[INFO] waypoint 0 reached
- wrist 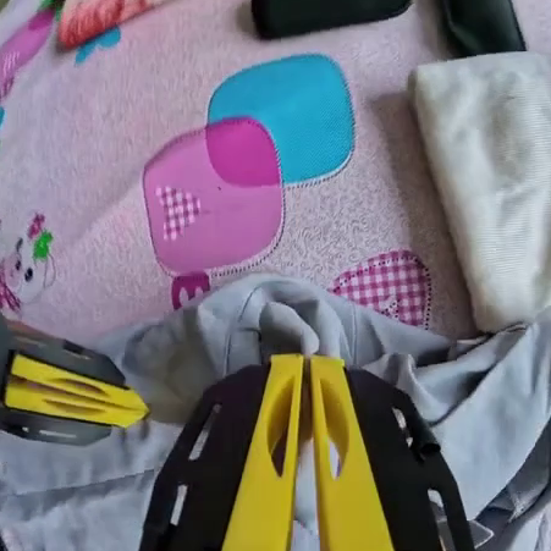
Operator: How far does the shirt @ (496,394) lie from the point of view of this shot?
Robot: 17.9cm
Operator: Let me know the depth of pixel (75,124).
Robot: 37.0cm
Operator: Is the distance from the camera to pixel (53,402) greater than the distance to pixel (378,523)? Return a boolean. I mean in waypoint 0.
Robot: true
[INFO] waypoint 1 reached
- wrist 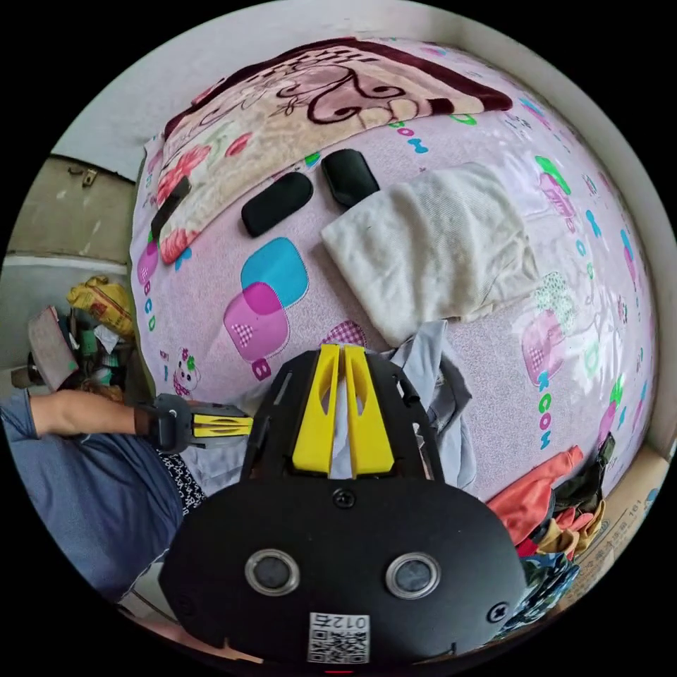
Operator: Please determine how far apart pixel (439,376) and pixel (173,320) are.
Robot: 61.6cm
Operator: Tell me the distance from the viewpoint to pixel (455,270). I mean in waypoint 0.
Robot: 26.2cm
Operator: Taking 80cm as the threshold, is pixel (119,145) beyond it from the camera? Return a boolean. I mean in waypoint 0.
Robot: false
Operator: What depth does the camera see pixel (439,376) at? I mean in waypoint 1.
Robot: 28.8cm
